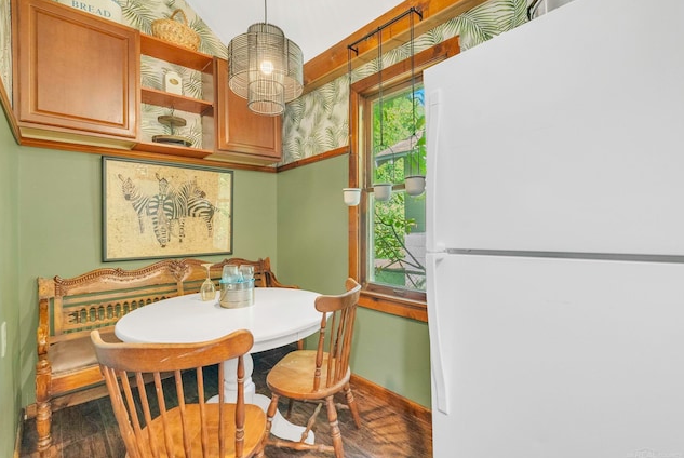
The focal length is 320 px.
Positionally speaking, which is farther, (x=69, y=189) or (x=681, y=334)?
(x=69, y=189)

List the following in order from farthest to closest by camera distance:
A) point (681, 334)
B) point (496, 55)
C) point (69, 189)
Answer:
1. point (69, 189)
2. point (496, 55)
3. point (681, 334)

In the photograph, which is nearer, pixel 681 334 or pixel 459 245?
pixel 681 334

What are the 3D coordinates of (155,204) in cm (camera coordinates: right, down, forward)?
(-149, -19, 254)

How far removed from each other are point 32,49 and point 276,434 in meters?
2.60

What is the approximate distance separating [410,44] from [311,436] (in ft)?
8.15

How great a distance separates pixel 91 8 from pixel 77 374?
7.34 ft

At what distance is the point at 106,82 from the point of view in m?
2.07

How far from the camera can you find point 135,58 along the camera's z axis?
216 centimetres

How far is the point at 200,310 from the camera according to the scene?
1.76m

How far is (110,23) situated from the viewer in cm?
207

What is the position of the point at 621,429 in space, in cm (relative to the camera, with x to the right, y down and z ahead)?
(68, 48, 77)

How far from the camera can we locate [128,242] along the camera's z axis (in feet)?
7.95

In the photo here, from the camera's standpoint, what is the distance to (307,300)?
1.98 m

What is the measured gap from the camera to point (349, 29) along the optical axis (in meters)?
2.35

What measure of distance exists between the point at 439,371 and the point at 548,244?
55 cm

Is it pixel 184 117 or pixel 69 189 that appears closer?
pixel 69 189

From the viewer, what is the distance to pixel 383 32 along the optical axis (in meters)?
2.15

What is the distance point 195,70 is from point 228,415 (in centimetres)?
268

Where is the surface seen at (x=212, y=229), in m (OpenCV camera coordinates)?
(-1.16, 0.01, 2.86)

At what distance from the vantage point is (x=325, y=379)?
1.65 metres

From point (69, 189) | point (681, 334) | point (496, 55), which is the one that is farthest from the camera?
point (69, 189)

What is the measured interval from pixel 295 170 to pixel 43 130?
1.75m
